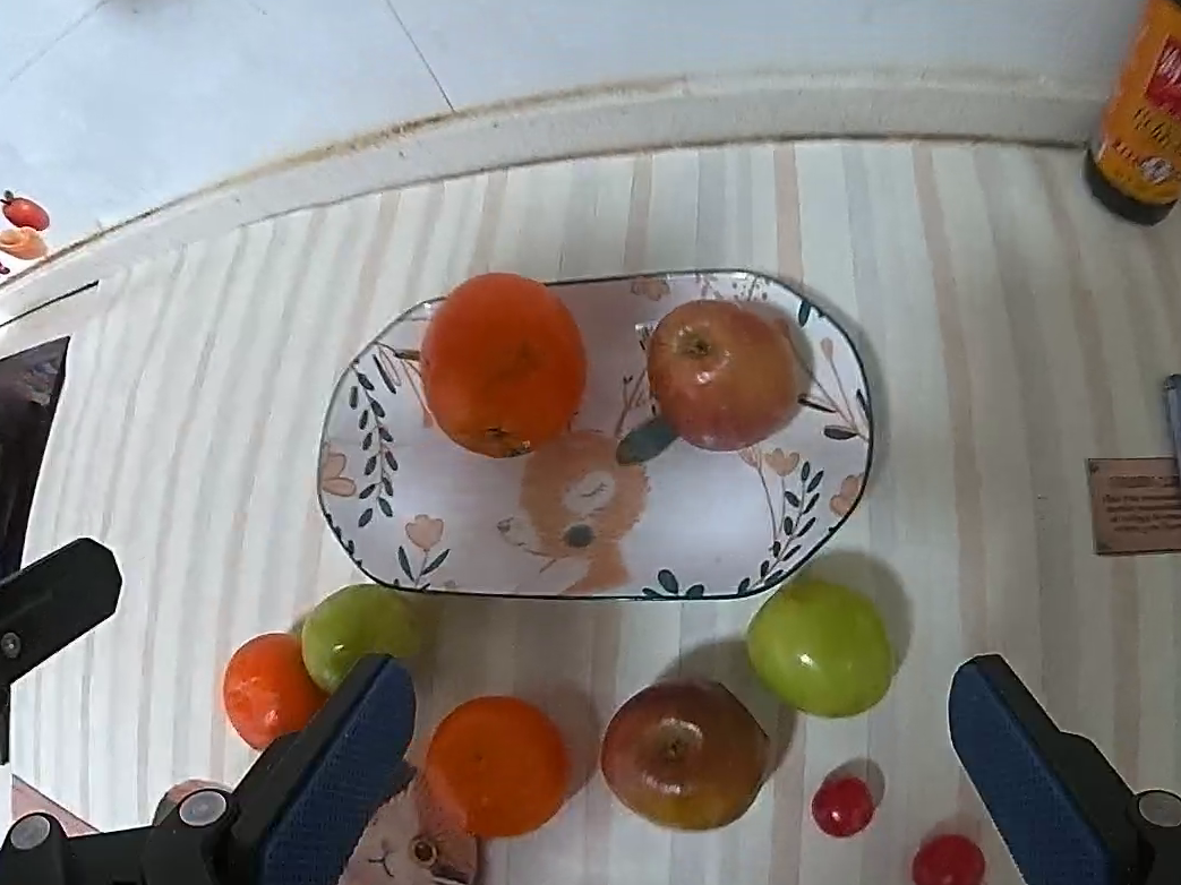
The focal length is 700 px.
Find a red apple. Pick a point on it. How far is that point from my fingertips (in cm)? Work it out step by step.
Where the fingertips would meet: at (685, 661), depth ≈ 12.9 cm
Red apple: at (725, 375), depth ≈ 27.5 cm
Ahead = object depth - fingertip depth = 27.5 - 12.9 = 14.6 cm
Right of the fingertips ≈ 1.7 cm
Down from the fingertips ≈ -7.3 cm
Distance = √(ahead² + right² + down²) = √(14.6² + 1.7² + (-7.3)²) = 16.4 cm
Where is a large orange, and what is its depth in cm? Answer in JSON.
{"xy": [503, 361], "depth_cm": 27.9}
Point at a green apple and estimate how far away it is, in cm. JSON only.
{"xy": [360, 632], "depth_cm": 28.4}
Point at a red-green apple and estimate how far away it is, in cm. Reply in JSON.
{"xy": [684, 757], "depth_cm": 24.4}
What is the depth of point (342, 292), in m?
0.406
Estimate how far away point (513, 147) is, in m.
0.396
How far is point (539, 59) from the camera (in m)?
0.342
